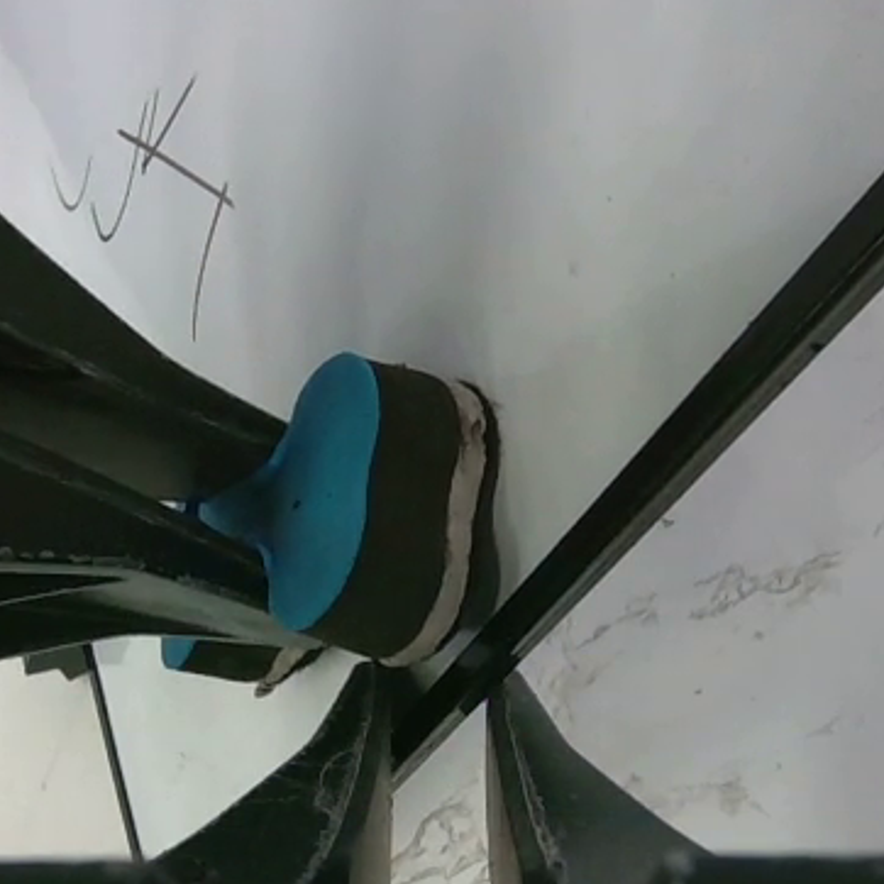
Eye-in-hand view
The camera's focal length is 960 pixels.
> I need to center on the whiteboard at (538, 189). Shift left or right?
My answer: right.
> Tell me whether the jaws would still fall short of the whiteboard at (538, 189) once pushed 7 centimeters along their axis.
no
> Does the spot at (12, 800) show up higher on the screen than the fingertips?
No.
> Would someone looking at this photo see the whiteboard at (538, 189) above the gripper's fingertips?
Yes.
